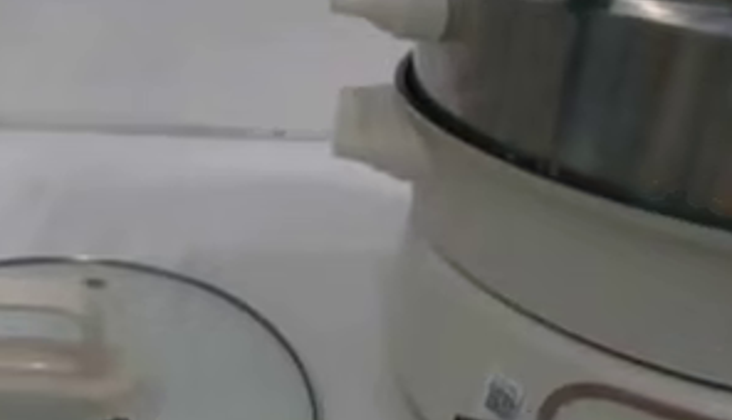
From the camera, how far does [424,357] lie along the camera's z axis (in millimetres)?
371

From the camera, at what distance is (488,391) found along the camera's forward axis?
33.2 centimetres

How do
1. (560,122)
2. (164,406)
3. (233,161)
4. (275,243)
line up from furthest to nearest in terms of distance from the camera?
(233,161) > (275,243) > (164,406) > (560,122)

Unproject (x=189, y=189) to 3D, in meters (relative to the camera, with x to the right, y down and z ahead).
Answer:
(-0.135, -0.016, 0.608)

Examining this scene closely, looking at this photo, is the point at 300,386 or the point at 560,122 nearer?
the point at 560,122

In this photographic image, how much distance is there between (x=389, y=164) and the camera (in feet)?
1.151

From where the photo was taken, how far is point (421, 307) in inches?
14.57

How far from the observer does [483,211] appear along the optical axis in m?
0.317

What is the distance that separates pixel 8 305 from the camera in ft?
1.071

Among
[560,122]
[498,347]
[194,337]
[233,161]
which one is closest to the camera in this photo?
[560,122]

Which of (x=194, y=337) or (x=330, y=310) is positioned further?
(x=330, y=310)

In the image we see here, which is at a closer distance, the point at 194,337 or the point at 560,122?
the point at 560,122

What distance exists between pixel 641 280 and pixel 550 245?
3.2 cm

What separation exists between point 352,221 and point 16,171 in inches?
10.48

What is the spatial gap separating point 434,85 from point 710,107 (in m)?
0.117

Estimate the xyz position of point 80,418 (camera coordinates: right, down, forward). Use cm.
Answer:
(-13.3, 9.7, 36.2)

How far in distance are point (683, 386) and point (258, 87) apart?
484 millimetres

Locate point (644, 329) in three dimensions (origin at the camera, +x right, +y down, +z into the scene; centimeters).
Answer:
(9.1, 4.0, 28.7)

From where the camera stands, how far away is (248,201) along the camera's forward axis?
0.599 meters

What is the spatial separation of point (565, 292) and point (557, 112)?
0.065 meters

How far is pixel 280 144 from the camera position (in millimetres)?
706

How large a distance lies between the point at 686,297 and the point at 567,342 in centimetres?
4.6

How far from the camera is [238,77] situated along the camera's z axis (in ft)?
2.270
